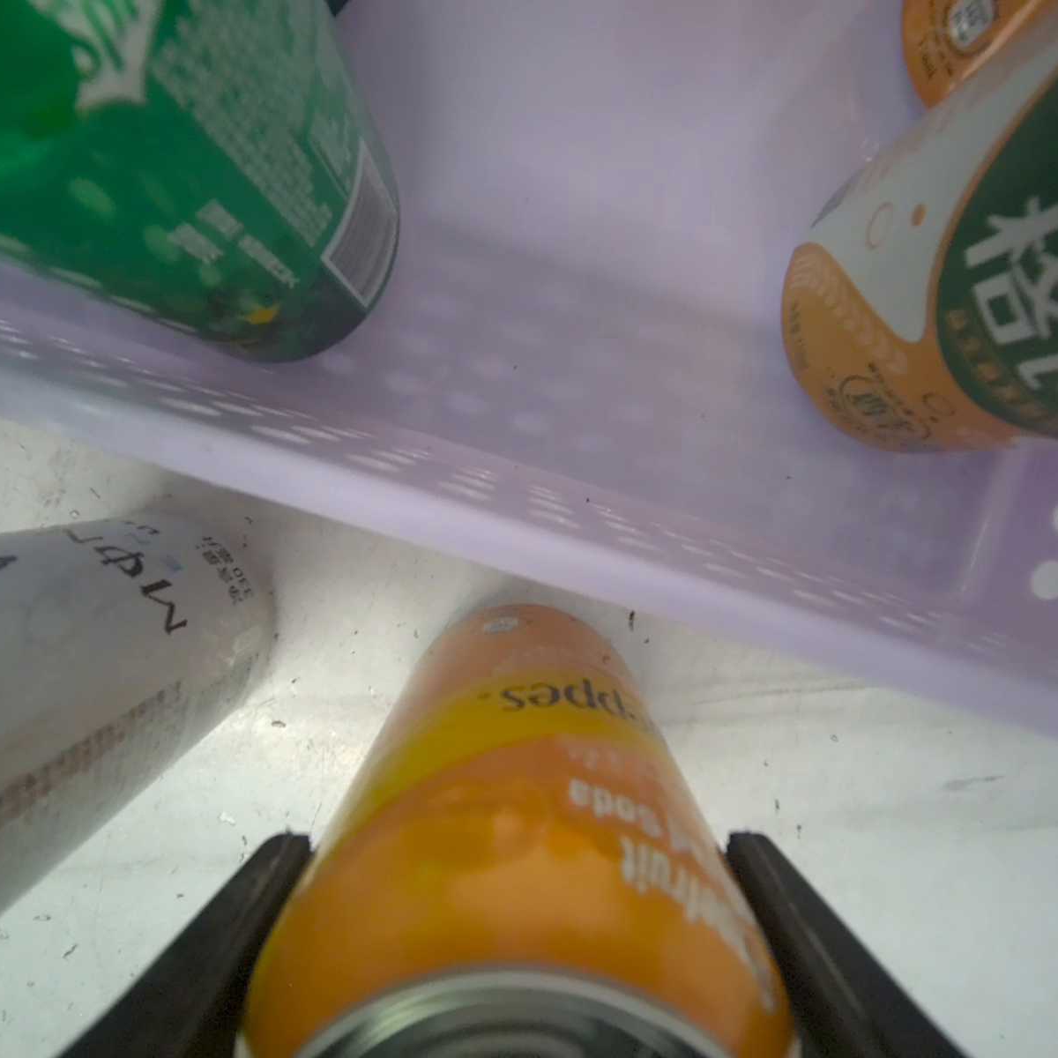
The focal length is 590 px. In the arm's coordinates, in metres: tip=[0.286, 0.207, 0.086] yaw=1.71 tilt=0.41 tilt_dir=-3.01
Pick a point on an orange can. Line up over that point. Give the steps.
Orange can: at (518, 823)
Spot straight below the gripper: (522, 707)
Error right in the picture ≈ -0.001 m
Error up in the picture ≈ 0.021 m, after correcting for the viewing angle (in raw pixels, the point is below the landing spot)
Picture right, in the arm's axes = (cos(yaw), sin(yaw)) = (cos(1.71), sin(1.71)) = (-0.139, 0.990)
Picture up, in the arm's axes = (-sin(yaw), cos(yaw)) = (-0.990, -0.139)
Move = error right · picture right + error up · picture up = -0.001 · (-0.139, 0.990) + 0.021 · (-0.990, -0.139) = (-0.021, -0.004) m
New position = tip + move = (0.286, 0.207) + (-0.021, -0.004) = (0.265, 0.203) m
Length of the move = √((-0.021)² + (-0.004)²) = 0.021 m
Lined up before moving (within 0.02 m)? 0.021 ≥ 0.02, so no
